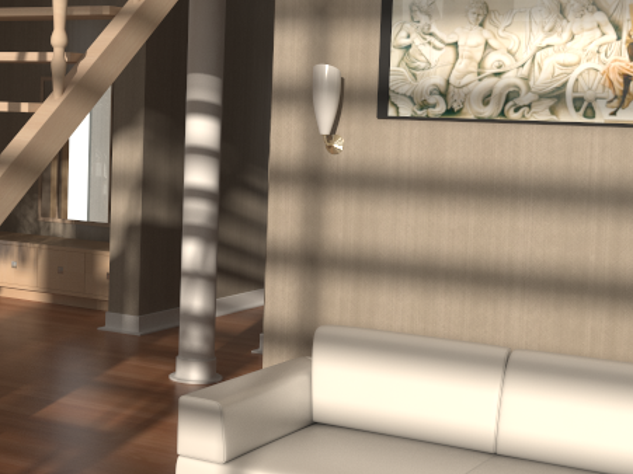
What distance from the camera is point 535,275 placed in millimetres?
4688

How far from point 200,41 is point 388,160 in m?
2.17

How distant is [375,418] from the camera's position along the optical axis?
4457 mm

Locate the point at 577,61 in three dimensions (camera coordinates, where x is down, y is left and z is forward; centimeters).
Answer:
(-63, -93, 454)

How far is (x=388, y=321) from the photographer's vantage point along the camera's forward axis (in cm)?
497

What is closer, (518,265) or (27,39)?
(518,265)

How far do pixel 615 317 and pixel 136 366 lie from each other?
3441 millimetres

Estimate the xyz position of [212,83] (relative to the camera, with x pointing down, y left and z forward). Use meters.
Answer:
(-0.84, 0.57, 6.77)

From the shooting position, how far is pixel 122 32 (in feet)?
13.6

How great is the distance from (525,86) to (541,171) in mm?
319

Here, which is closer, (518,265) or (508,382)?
(508,382)

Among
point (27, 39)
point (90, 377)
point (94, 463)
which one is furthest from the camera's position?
point (27, 39)

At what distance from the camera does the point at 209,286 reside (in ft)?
22.6

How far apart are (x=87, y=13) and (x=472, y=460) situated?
1990 mm

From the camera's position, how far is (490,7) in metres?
4.67

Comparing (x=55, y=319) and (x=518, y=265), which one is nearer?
(x=518, y=265)

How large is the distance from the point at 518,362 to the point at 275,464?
903 mm

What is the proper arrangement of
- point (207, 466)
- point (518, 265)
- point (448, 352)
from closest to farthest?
point (207, 466) < point (448, 352) < point (518, 265)

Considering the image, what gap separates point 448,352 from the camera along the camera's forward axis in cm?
440

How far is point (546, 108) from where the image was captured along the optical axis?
4605mm

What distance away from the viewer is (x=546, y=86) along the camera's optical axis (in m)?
4.60

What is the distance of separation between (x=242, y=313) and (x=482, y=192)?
4.76 meters

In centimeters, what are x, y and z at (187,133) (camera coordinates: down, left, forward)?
(-57, 71, 683)
